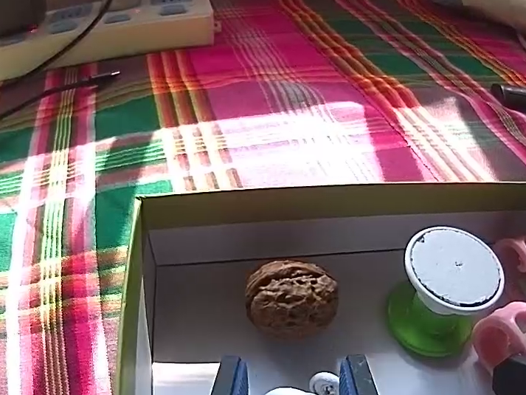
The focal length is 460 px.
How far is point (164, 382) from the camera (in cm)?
13.6
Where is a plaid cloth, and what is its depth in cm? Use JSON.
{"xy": [292, 98], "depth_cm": 25.7}
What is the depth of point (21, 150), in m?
0.21
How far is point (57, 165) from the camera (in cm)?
20.5
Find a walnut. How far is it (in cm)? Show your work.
Pixel: (290, 298)
Edge pixels: (245, 299), (338, 299)
Size in pixels = 338 - 245 = 93 px
True size: about 2.9 cm
Depth = focal length * true size / size in pixels = 460 * 2.9 / 93 = 14.3 cm
